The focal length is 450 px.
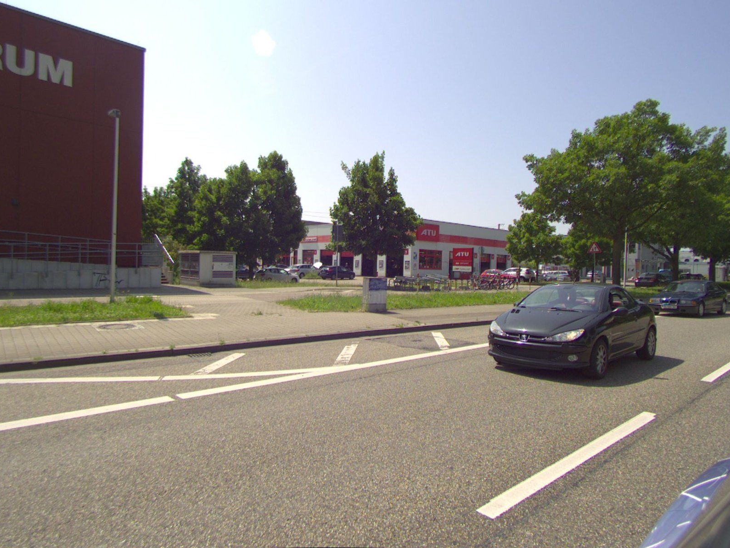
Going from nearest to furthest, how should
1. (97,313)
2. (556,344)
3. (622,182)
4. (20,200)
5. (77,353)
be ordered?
(556,344)
(77,353)
(97,313)
(20,200)
(622,182)

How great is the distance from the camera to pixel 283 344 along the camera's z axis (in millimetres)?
9470

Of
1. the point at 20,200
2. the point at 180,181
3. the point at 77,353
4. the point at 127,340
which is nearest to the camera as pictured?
the point at 77,353

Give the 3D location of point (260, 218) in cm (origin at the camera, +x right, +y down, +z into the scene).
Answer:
(-695, -352, 2953)

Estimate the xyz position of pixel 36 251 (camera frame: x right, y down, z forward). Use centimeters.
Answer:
(-1527, -101, 1998)

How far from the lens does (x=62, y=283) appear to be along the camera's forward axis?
18076 mm

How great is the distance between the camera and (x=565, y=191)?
2526cm

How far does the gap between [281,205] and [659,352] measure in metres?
25.9

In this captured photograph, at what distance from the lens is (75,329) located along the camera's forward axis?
9.02m

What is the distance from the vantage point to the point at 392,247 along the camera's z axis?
2893 cm

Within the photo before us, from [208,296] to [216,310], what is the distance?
15.0 ft

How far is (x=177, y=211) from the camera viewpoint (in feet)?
124

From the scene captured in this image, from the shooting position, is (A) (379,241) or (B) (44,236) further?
(A) (379,241)

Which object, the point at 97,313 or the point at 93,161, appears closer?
the point at 97,313

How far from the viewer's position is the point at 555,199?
84.5ft

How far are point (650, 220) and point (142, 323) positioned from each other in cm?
3083

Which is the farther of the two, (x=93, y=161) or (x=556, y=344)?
(x=93, y=161)

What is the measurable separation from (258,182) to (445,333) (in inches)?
1037

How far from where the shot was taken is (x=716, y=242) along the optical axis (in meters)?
39.2

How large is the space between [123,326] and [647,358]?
10465mm

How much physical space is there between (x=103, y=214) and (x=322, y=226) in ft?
147

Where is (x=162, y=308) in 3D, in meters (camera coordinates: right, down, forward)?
(-5.37, 0.88, 11.63)

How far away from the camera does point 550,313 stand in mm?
7389
